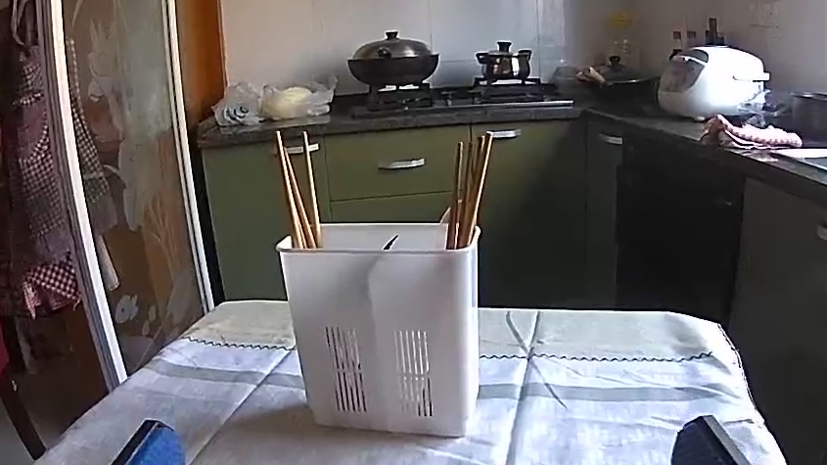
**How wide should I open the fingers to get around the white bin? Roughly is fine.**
14 centimetres.

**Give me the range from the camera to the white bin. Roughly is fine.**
43 centimetres.

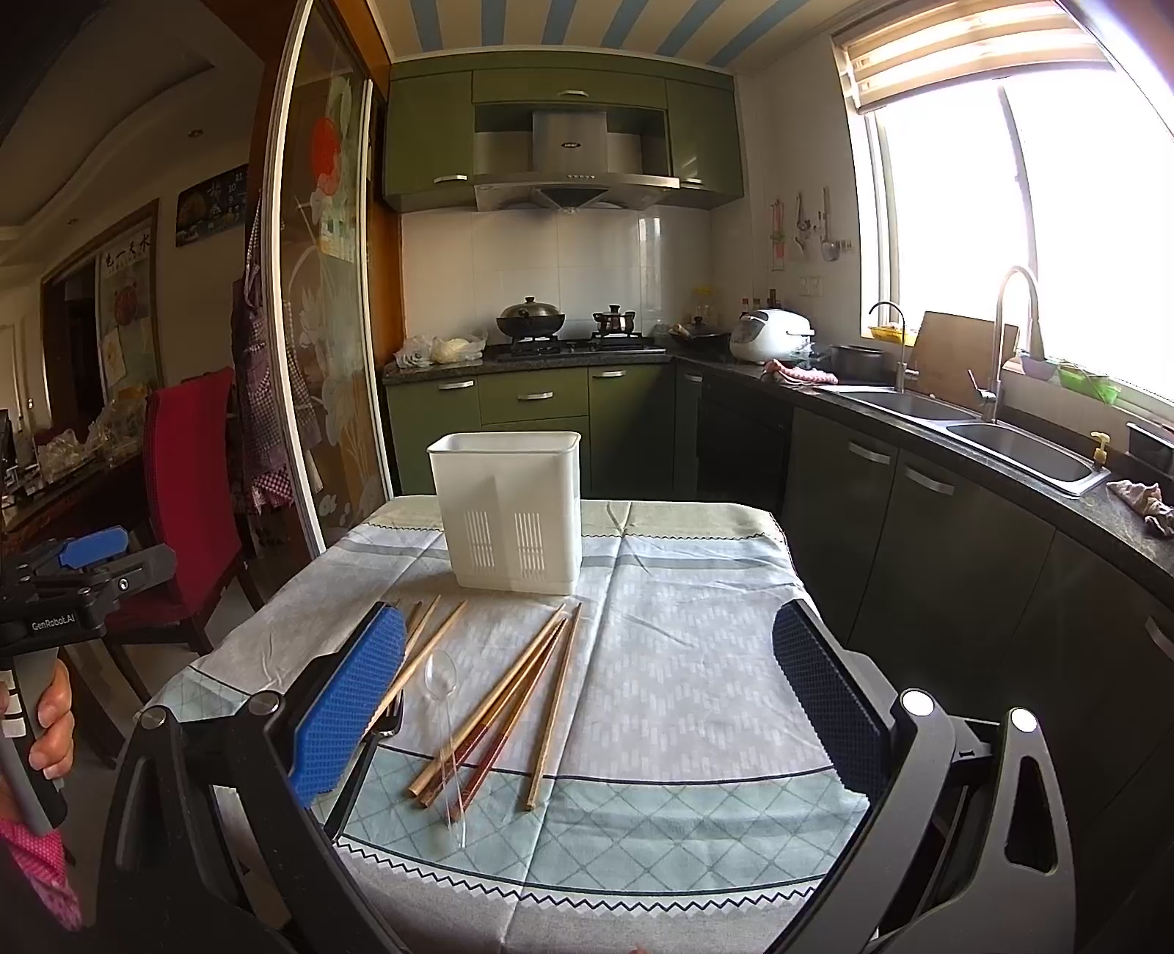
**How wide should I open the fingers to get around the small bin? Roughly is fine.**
14 centimetres.

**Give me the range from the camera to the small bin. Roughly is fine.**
42 centimetres.

